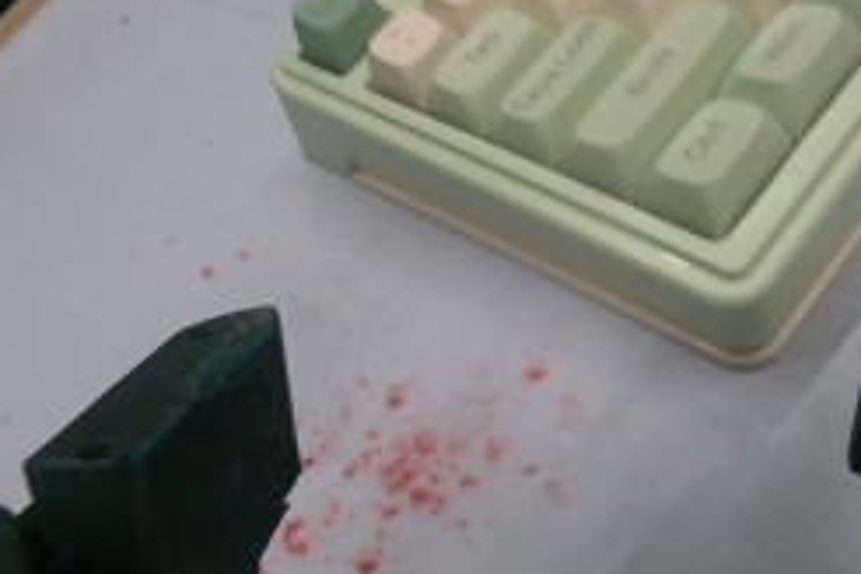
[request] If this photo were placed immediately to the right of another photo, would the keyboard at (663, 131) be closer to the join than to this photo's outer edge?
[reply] no
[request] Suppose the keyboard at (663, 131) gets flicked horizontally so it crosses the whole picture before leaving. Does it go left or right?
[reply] left
